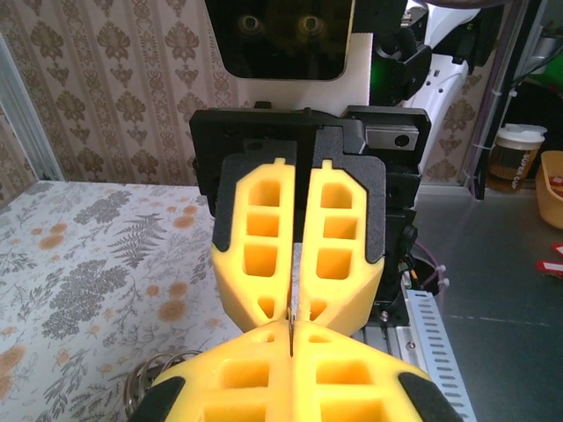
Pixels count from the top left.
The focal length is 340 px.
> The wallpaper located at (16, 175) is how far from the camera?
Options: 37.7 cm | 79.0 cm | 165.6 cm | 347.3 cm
79.0 cm
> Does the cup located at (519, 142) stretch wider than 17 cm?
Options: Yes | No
No
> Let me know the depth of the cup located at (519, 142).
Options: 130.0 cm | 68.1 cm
68.1 cm
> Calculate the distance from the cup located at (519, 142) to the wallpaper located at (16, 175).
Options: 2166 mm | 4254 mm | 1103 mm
1103 mm
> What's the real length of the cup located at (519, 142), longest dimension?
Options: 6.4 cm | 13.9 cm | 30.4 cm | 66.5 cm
13.9 cm
